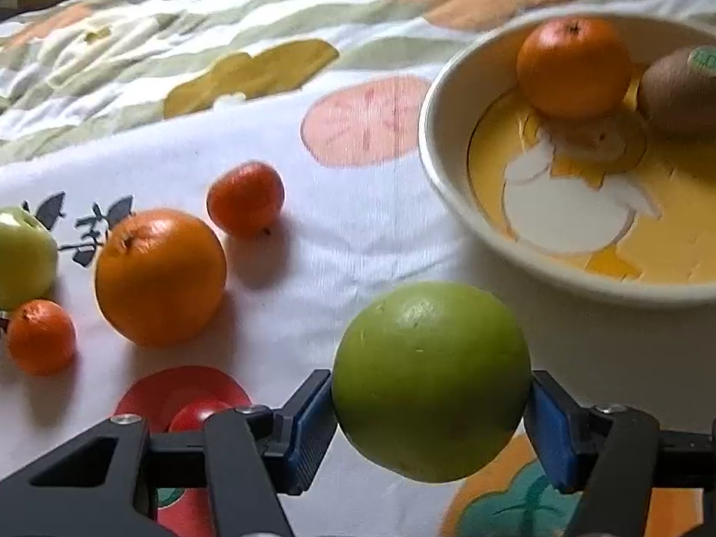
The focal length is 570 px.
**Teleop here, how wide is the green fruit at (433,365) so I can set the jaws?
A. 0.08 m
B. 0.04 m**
B.

